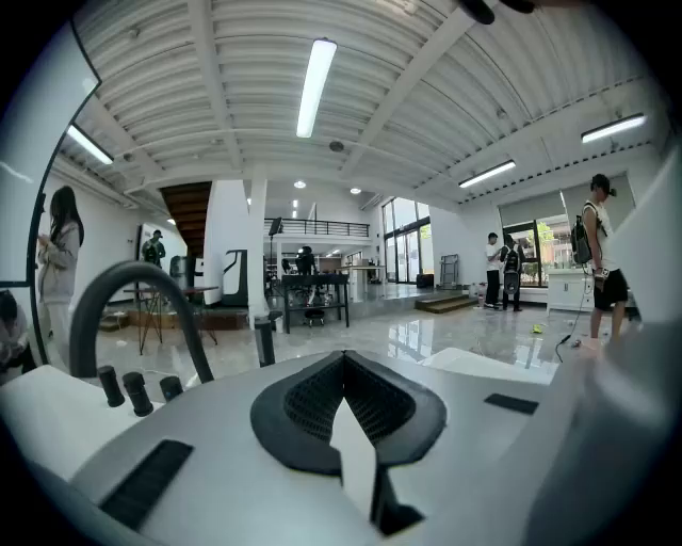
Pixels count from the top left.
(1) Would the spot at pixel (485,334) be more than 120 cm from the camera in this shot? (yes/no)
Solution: yes
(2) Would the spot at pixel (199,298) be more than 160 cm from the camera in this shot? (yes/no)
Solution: yes
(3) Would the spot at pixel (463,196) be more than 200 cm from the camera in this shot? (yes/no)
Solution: yes
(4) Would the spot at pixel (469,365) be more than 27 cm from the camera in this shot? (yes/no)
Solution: yes
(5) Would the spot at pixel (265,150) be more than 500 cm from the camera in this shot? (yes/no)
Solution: no
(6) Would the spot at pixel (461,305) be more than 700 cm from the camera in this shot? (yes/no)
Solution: no
